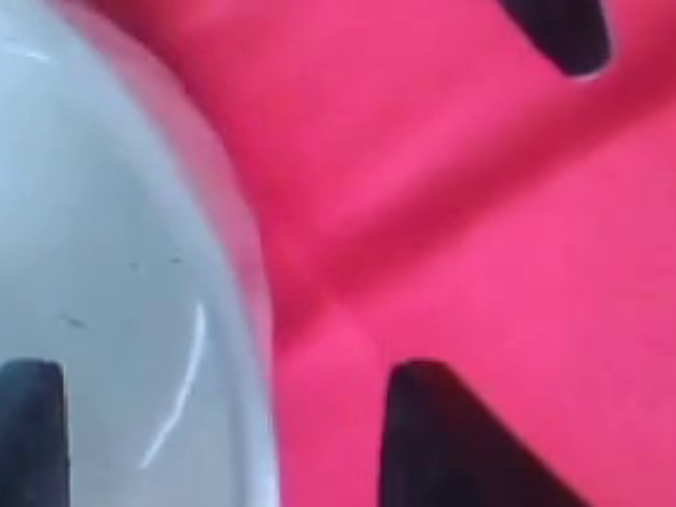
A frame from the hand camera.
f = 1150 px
- depth to the point at 595,235: 156 mm
- larger camera distance the point at 508,444 or the point at 538,224: The point at 538,224
- the point at 123,8 z distance from camera: 165 mm
